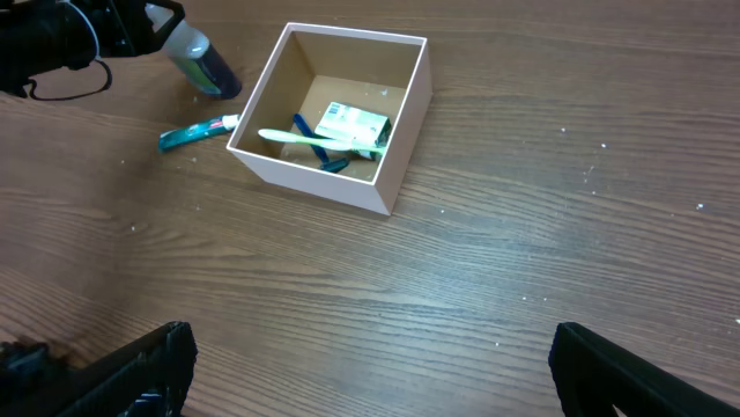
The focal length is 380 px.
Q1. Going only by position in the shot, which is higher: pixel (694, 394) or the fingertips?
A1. the fingertips

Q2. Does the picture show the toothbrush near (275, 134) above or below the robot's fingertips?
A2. above

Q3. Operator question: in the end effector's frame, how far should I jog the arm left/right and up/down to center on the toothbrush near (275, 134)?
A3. left by 11.7 cm / down by 4.2 cm

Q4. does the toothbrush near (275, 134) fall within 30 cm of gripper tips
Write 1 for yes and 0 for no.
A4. 0

